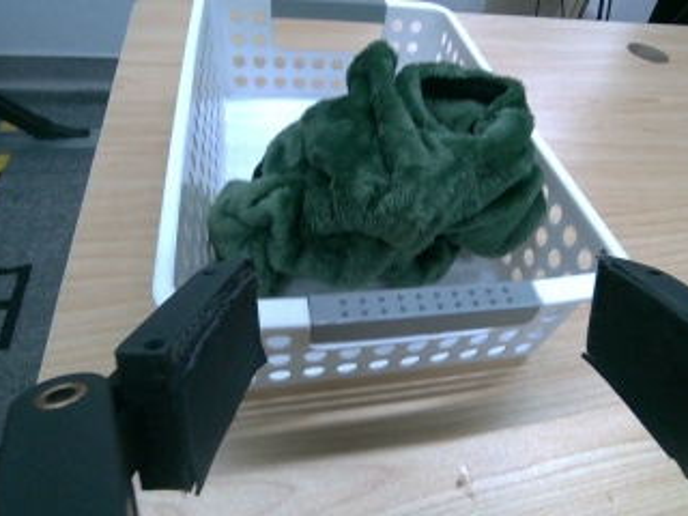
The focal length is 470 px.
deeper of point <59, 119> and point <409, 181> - point <59, 119>
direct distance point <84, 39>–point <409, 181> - 152 centimetres
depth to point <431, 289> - 16 centimetres
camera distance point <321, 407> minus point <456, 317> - 5 centimetres
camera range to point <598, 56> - 49 centimetres
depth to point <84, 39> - 136 centimetres
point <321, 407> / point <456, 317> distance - 8 centimetres
